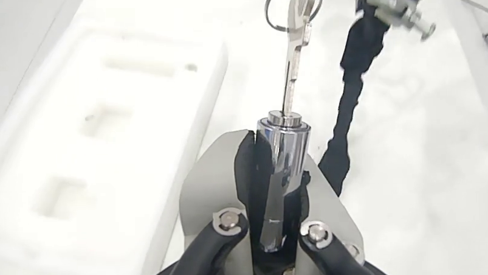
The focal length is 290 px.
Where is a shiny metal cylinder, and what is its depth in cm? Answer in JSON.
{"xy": [281, 134], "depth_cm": 9.9}
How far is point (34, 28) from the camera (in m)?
1.25
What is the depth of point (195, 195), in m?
0.09
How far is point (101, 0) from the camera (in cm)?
45.0
